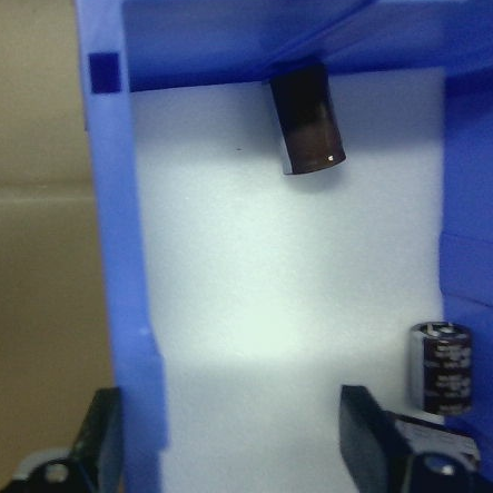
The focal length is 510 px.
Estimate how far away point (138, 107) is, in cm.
25.4
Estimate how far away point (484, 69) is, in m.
0.240
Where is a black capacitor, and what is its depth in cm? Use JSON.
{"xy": [441, 345], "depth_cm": 26.0}
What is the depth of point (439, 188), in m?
0.271
